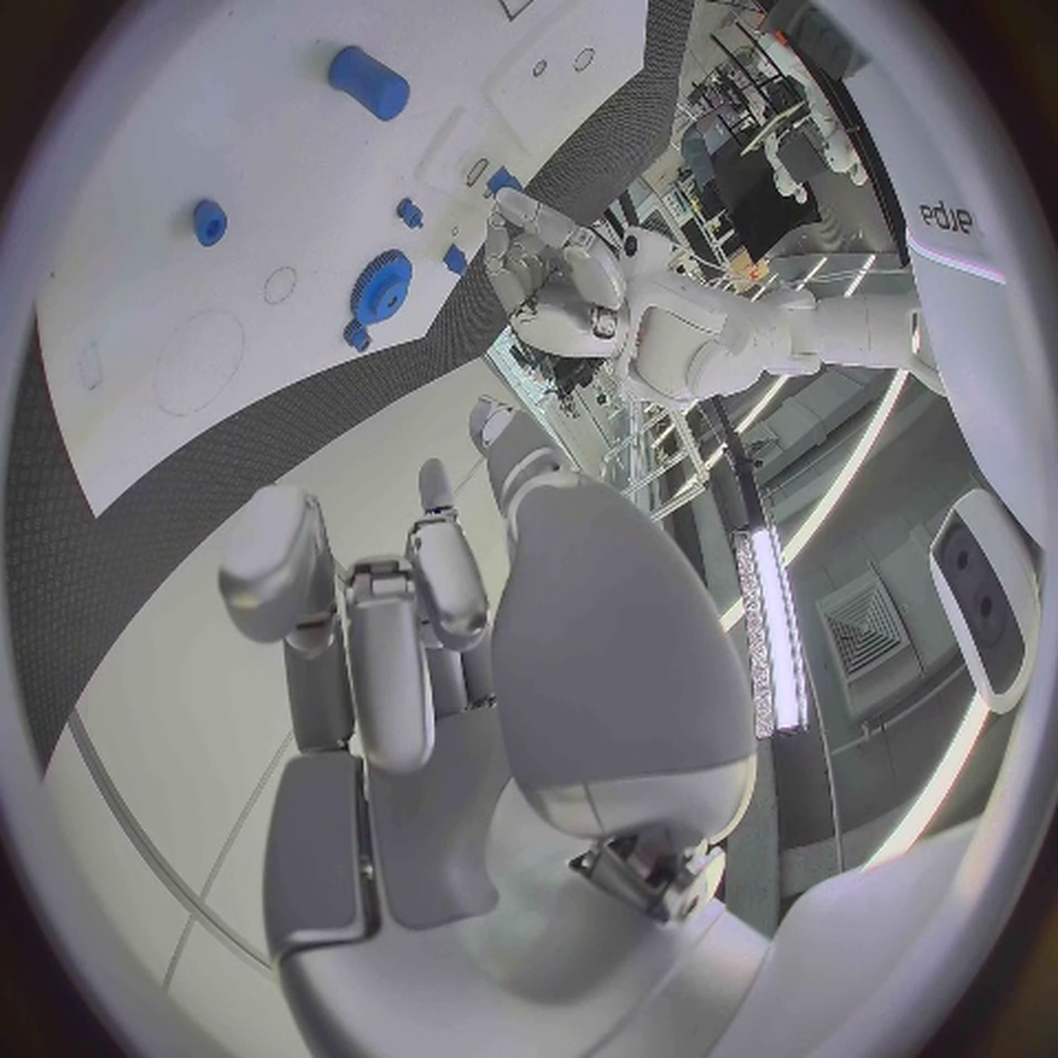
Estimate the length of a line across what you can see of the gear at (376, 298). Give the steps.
Actual size ~ 6.1 cm
Endpoints: (364, 324), (400, 251)
Size in pixels = sqrt((400 - 364)**2 + (324 - 251)**2) = 81 px
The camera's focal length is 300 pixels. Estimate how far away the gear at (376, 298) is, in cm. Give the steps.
Depth = focal length * actual size / size in pixels = 300 * 6.1 / 81 = 22.6 cm
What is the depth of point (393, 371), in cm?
40.8
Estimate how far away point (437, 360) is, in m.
0.542
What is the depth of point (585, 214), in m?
0.460
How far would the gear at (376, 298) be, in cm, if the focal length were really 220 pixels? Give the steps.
Depth = focal length * actual size / size in pixels = 220 * 6.1 / 81 = 16.6 cm
